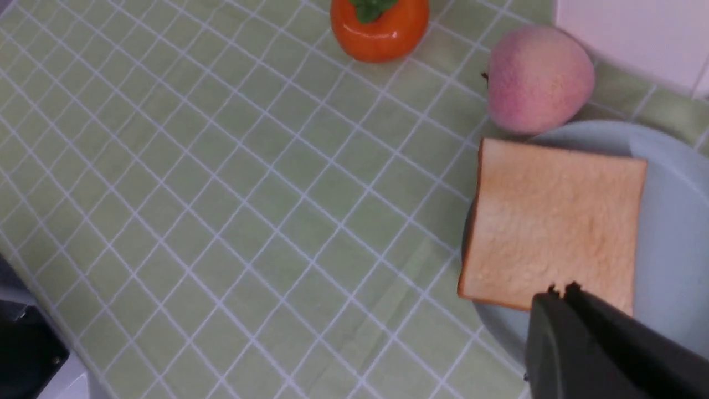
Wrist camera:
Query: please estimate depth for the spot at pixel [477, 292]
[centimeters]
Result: 35.0 cm
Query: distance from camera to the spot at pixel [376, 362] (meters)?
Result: 0.392 m
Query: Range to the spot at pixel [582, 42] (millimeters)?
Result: 379 mm
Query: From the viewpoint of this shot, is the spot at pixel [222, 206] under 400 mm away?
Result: No
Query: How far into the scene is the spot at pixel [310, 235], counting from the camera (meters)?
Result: 0.450 m
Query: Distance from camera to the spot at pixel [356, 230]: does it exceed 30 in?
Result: No
